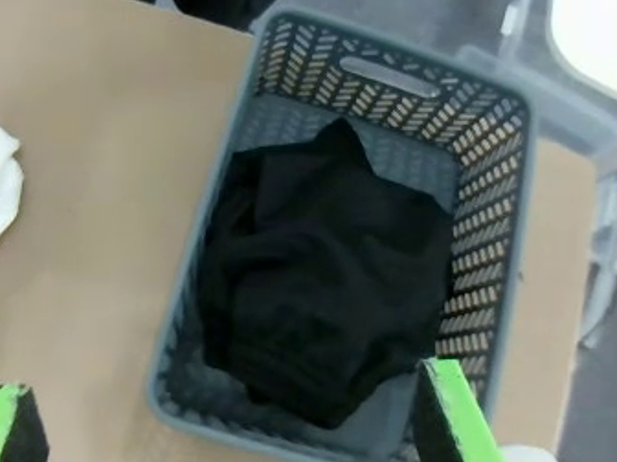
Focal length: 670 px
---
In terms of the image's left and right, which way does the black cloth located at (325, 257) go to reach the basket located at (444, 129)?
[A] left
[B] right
[B]
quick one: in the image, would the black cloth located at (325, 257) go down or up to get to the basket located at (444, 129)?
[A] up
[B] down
[A]
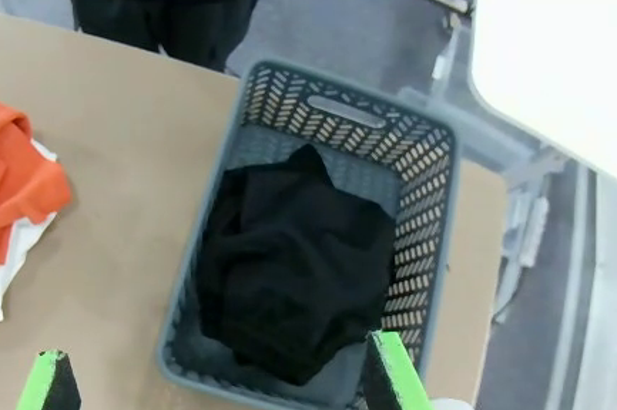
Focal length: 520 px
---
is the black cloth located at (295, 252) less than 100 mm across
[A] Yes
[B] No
[B]
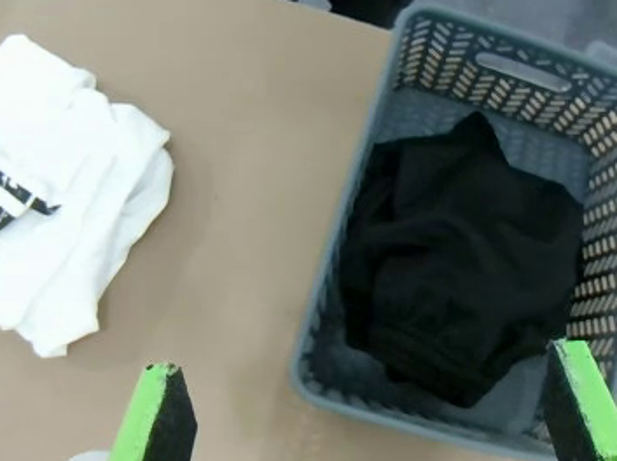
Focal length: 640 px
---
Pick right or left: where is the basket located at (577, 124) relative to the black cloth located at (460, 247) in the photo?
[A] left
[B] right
[B]
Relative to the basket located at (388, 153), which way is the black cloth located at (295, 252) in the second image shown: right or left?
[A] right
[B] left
[B]
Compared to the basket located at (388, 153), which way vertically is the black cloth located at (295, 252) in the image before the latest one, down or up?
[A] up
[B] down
[B]
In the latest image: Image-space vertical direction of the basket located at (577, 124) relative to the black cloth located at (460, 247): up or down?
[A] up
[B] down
[A]
